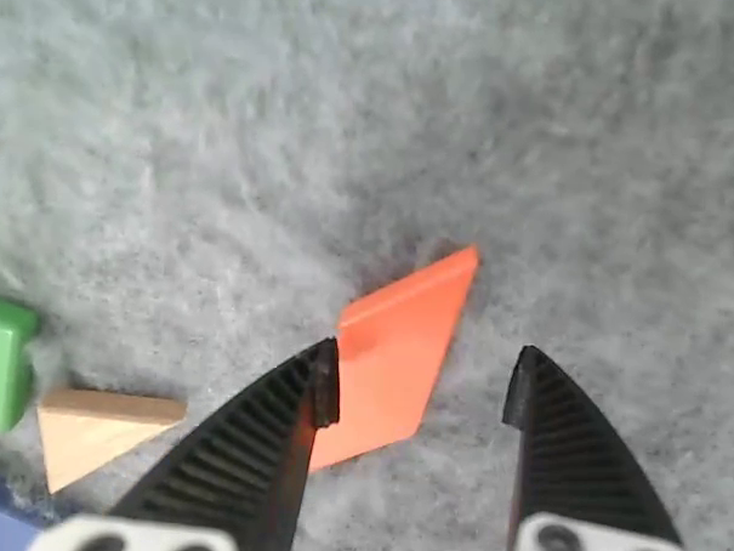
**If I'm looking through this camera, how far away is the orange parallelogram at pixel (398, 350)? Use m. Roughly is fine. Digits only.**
0.14

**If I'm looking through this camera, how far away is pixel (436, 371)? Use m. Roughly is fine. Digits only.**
0.14

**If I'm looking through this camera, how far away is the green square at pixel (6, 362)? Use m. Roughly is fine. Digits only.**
0.14

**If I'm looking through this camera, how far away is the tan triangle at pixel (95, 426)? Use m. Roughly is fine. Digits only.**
0.15

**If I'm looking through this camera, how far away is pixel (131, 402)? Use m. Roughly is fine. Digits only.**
0.15

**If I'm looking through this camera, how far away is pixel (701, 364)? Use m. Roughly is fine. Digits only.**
0.15

